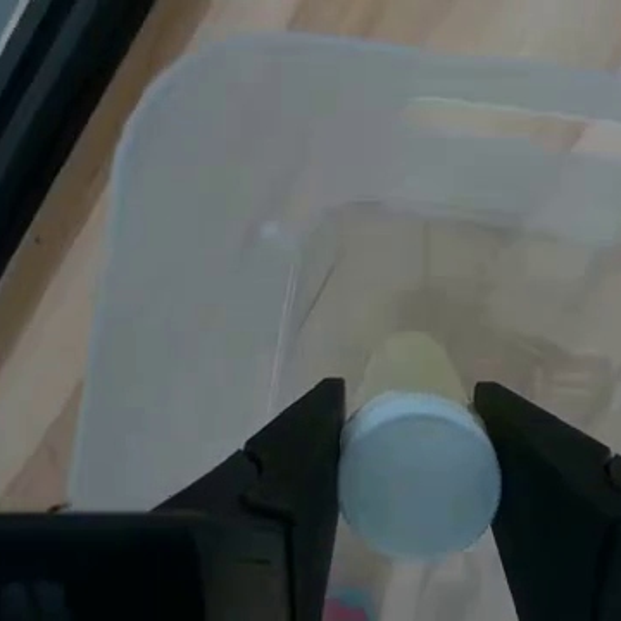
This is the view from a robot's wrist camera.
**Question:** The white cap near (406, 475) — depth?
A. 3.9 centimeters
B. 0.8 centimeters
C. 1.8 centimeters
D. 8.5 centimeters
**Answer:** D. 8.5 centimeters

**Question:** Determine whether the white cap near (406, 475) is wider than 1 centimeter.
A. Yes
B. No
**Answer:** A. Yes

